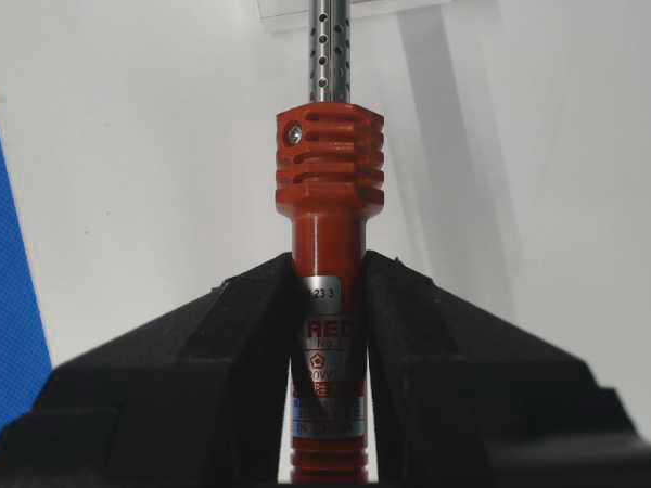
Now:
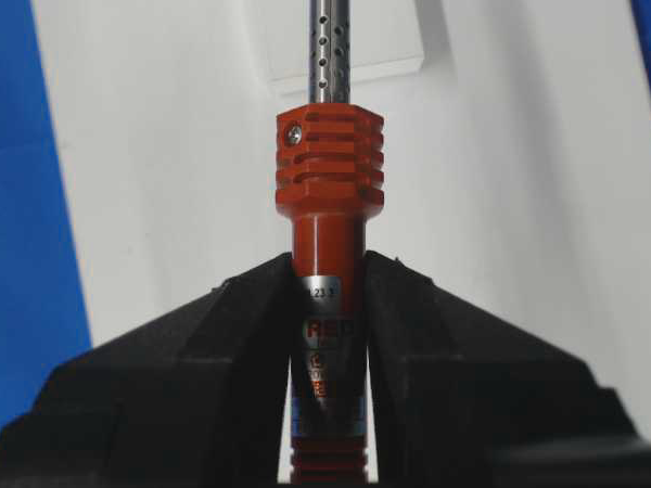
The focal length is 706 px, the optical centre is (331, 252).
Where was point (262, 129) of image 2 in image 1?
[248, 78]
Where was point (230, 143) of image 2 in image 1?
[208, 97]
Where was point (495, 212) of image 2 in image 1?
[540, 185]
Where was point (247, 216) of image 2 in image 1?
[232, 190]
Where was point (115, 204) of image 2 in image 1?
[66, 174]
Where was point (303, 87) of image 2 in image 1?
[299, 27]
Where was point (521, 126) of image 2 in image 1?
[578, 75]
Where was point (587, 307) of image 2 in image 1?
[646, 303]
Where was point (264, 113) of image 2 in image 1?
[250, 57]
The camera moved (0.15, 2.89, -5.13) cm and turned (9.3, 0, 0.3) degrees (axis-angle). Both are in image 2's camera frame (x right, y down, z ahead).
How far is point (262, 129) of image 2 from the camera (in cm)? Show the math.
Match in image 1: (248, 78)
Lens distortion: small
Corrected for the turn = (248, 78) rotated by (-9.3, 0, -0.3) degrees = (250, 196)
Parallax in y = 196 - 129 = 67 px
Pixels from centre = 196 - 252 = -56 px
Depth = (focal length * move down - pixels from centre * move ahead) / parallax = (706 * 2.89 - (-56) * (-5.13)) / 67 = (2040.34 - 287.28) / 67 = 1753.06 / 67 = 26.2 cm
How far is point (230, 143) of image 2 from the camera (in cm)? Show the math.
Match in image 1: (208, 97)
Lens distortion: small
Corrected for the turn = (208, 97) rotated by (-9.3, 0, -0.3) degrees = (210, 215)
Parallax in y = 215 - 143 = 72 px
Pixels from centre = 215 - 252 = -37 px
Depth = (focal length * move down - pixels from centre * move ahead) / parallax = (706 * 2.89 - (-37) * (-5.13)) / 72 = (2040.34 - 189.81) / 72 = 1850.53 / 72 = 25.7 cm
